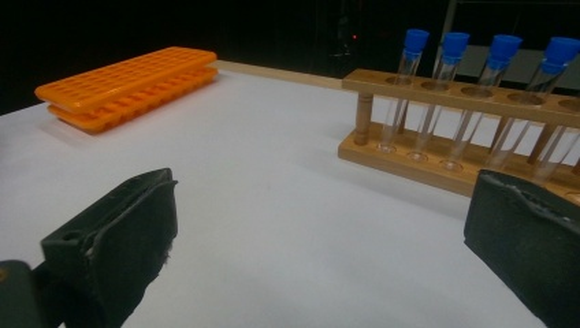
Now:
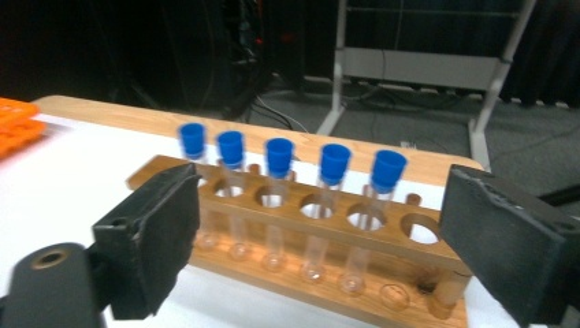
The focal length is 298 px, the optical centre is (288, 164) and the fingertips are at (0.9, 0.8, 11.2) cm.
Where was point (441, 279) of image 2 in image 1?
out of view
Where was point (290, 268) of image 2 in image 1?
[466, 171]
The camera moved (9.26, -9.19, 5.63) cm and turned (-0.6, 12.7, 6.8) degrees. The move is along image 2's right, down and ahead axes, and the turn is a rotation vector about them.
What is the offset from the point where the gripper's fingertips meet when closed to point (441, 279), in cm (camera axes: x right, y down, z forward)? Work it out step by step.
Match in image 1: out of view, so can't triangulate
Estimated depth ~ 18.4 cm
Right of the camera = (x - centre x) * depth / focal length = (441 - 288) * 18.4 / 298 = 9.4 cm
Down from the camera = (y - centre y) * depth / focal length = (279 - 164) * 18.4 / 298 = 7.1 cm
Offset = (right, down, depth) - fingertips = (9.4, 7.1, 18.4) - (0.9, 0.8, 11.2) = (8.5, 6.3, 7.2) cm
Between the fingers? no
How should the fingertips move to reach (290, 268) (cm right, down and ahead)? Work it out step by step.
Match in image 1: (466, 171)
Lens distortion: small
With the camera's turn undone = (466, 171) rotated by (0.6, -12.7, -6.8) degrees = (385, 152)
Shift in y = 152 - 268 = -116 px
Pixels from centre = 152 - 164 = -12 px
Depth = (focal length * move down - pixels from centre * move ahead) / shift = (298 * (-9.19) - (-12) * 5.63) / (-116) = (-2738.62 - (-67.56)) / (-116) = -2671.06 / (-116) = 23.0 cm
Right of the camera = (x - centre x) * depth / focal length = (290 - 288) * 23.0 / 298 = 0.2 cm
Down from the camera = (y - centre y) * depth / focal length = (268 - 164) * 23.0 / 298 = 8.0 cm
Offset = (right, down, depth) - fingertips = (0.2, 8.0, 23.0) - (0.9, 0.8, 11.2) = (-0.7, 7.2, 11.8) cm
Between the fingers? no
